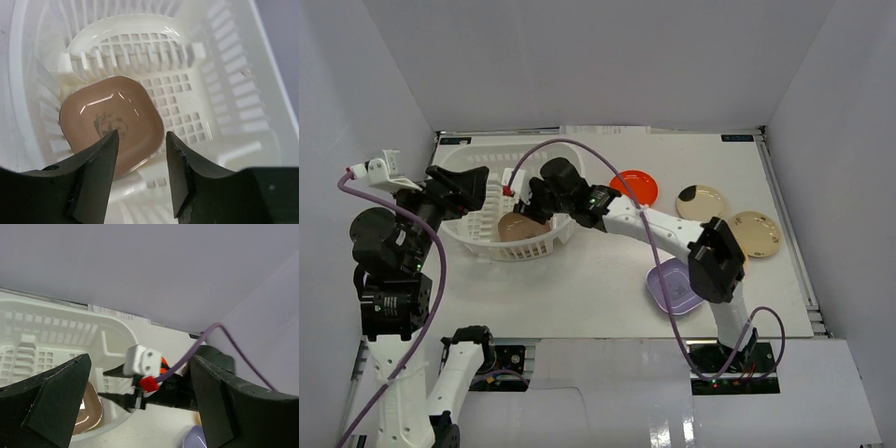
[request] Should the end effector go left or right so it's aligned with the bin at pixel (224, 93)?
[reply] Hmm, right.
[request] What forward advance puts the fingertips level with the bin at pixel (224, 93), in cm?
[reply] 16.1 centimeters ahead.
